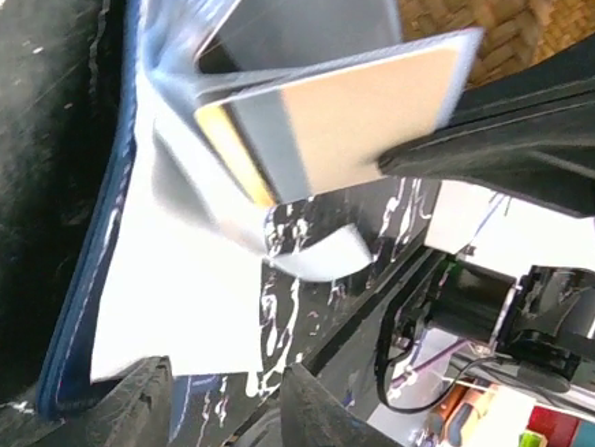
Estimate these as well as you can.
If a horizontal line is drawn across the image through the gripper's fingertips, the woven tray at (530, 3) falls above it.
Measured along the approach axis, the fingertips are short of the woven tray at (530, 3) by 11.5 cm.
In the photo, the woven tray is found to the right of the gripper.
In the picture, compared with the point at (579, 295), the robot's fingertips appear lower.
